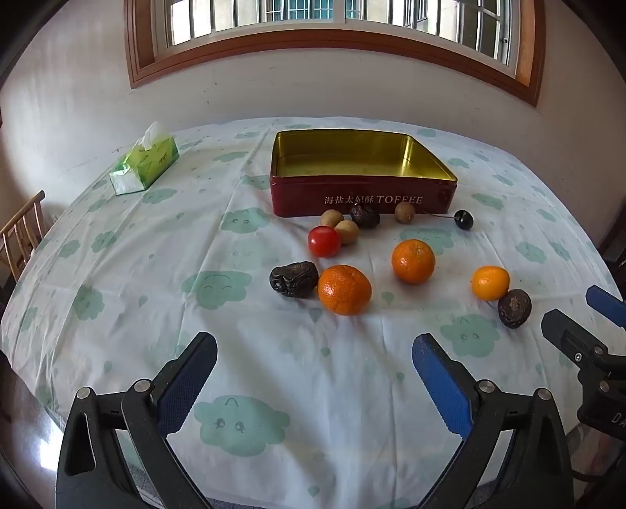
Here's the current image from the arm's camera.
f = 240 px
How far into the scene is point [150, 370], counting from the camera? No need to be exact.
Roughly 15 centimeters

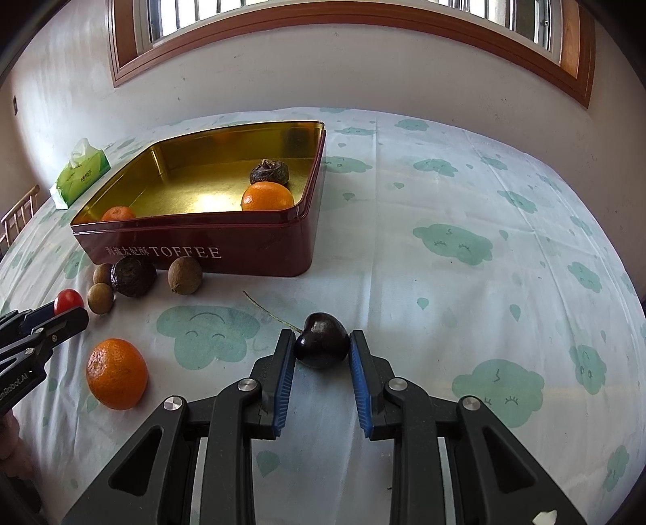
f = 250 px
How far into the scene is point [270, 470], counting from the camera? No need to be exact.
Roughly 9 centimeters

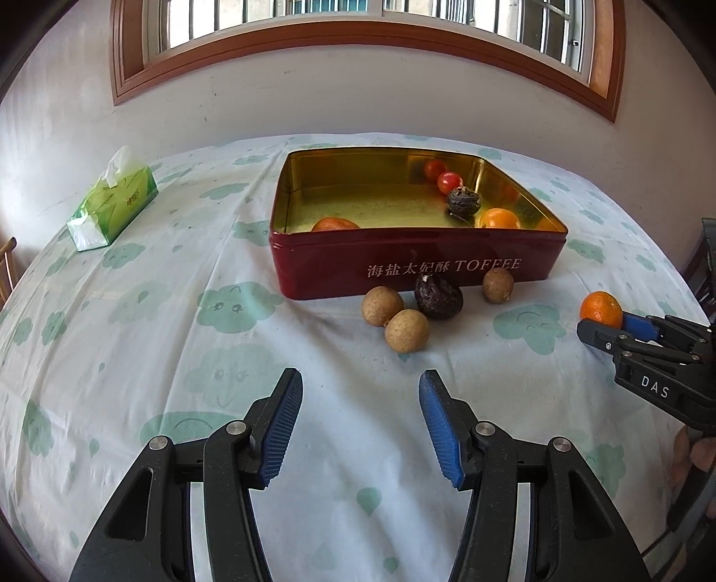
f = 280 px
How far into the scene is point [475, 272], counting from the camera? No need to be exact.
Roughly 19 centimeters

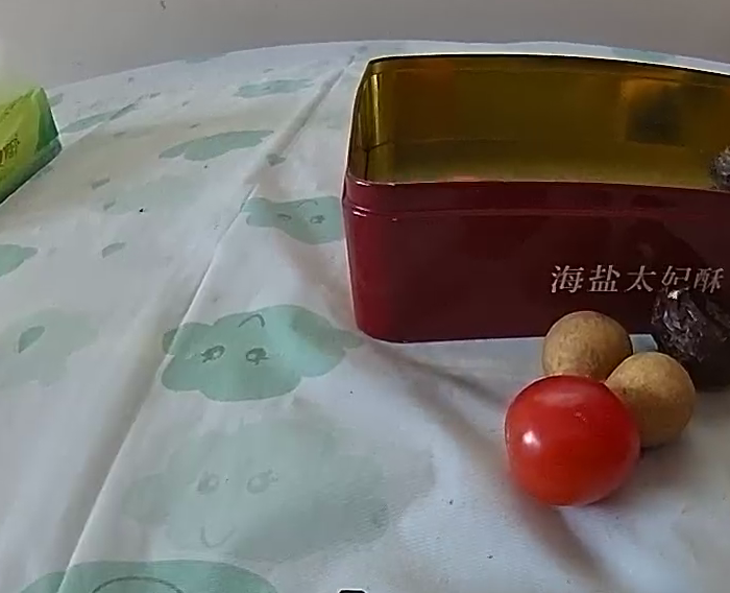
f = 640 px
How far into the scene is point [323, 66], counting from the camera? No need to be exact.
Roughly 52 centimeters

